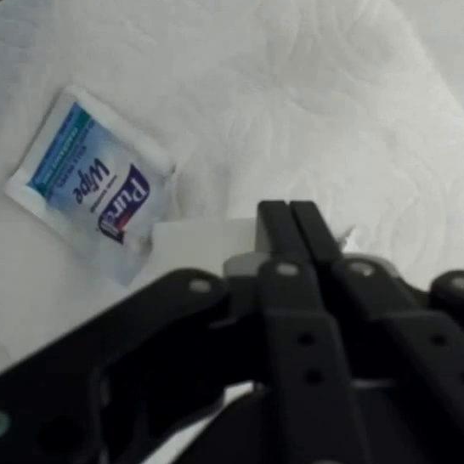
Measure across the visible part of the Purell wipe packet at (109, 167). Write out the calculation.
Physical size ≈ 4.8 cm
Endpoints: (59, 234), (138, 130)
Apparent size = √((138 − 59)² + (234 − 130)²) = 131 px
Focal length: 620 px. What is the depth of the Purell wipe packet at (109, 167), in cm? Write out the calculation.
Depth = focal length × physical size ÷ apparent size = 620 × 4.8 ÷ 131 = 22.7 cm
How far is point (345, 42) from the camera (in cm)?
20.4
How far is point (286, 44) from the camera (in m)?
0.208
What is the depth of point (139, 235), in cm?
22.1
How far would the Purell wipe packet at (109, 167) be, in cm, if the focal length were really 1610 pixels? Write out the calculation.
Depth = focal length × physical size ÷ apparent size = 1610 × 4.8 ÷ 131 = 59.0 cm
